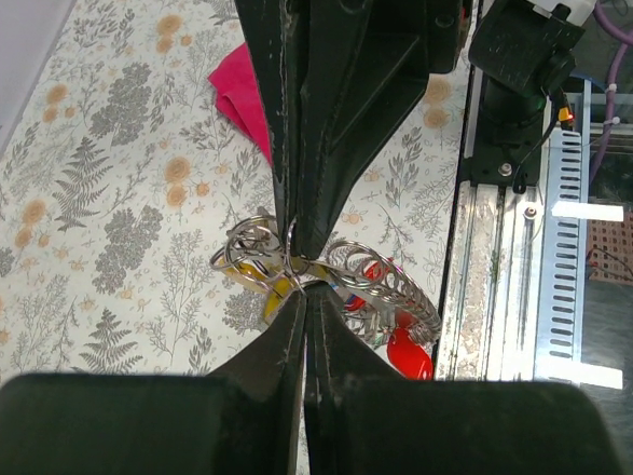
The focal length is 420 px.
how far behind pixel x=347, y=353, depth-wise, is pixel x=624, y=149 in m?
0.363 m

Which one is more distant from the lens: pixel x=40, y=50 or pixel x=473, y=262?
Pixel x=40, y=50

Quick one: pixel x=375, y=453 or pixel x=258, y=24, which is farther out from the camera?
Pixel x=258, y=24

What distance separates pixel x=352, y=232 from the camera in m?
0.488 m

